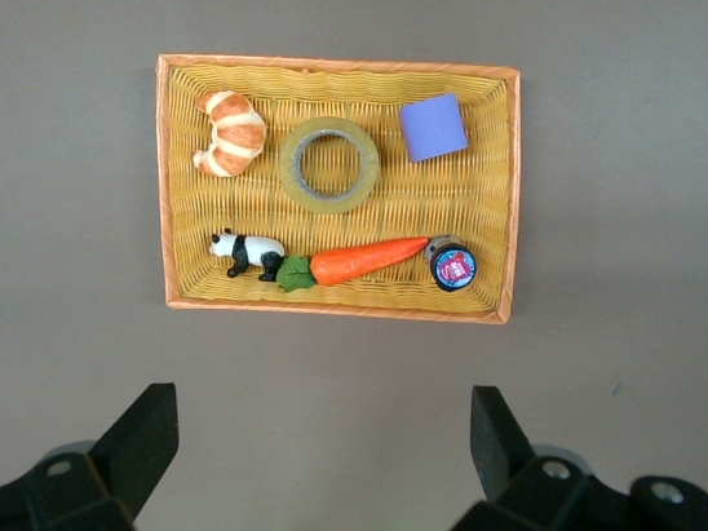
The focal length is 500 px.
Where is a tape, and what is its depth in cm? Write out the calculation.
Position in the image: (330, 204)
Endpoints: (281, 169), (379, 161)
Span in the image = √((379 − 281)² + (169 − 161)²) = 98 px
True span ≈ 11.0 cm
Depth = focal length × true span / span in the image = 500 × 11.0 / 98 = 56.1 cm
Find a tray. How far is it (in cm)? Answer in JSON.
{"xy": [482, 177], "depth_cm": 59.3}
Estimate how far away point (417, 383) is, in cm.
64.4
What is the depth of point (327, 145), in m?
0.610
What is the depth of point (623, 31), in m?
0.589
